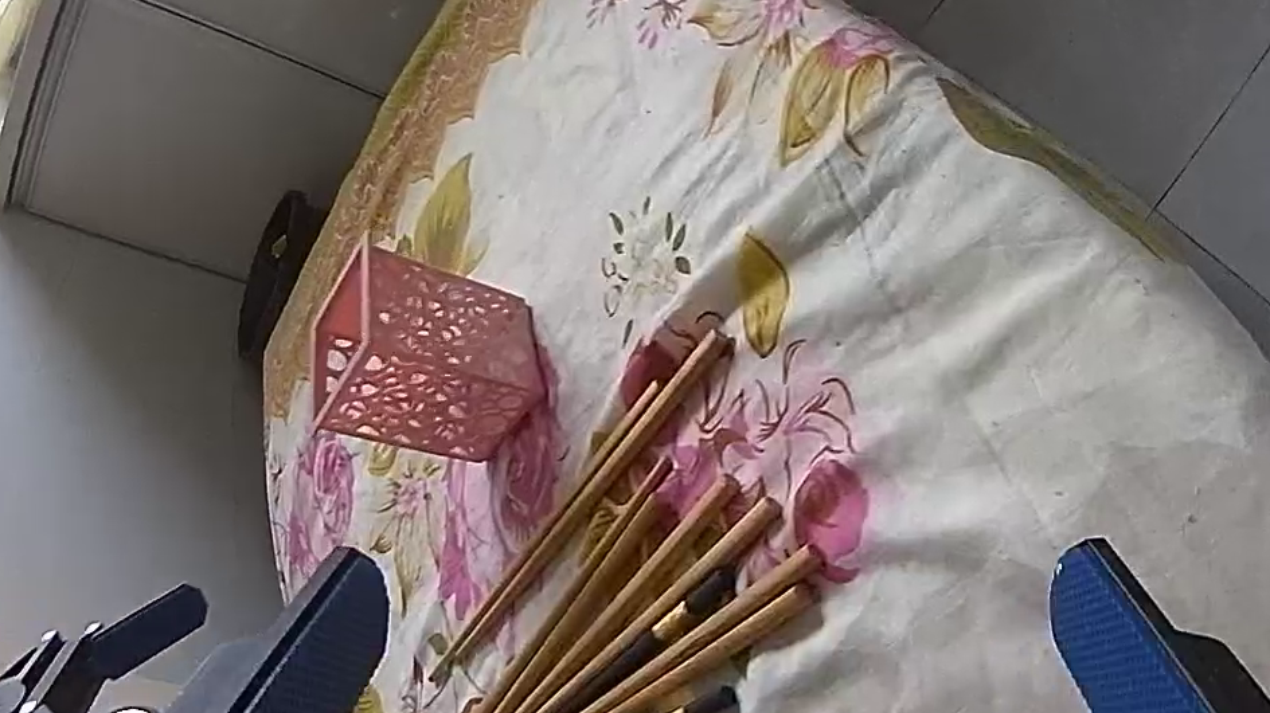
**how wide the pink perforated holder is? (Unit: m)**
0.093 meters wide.

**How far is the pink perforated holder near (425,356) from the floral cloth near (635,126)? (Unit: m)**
Around 0.157 meters.

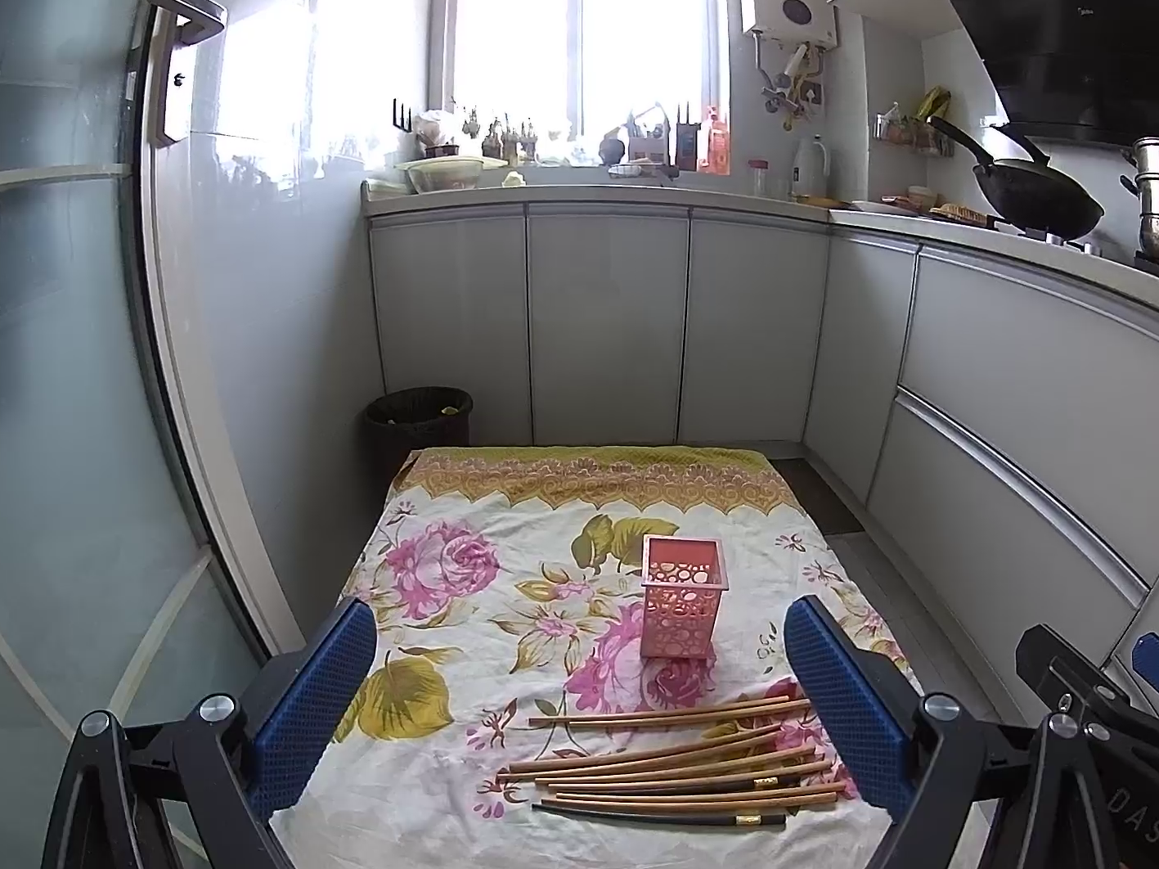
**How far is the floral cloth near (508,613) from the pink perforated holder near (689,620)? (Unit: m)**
Around 0.199 meters.

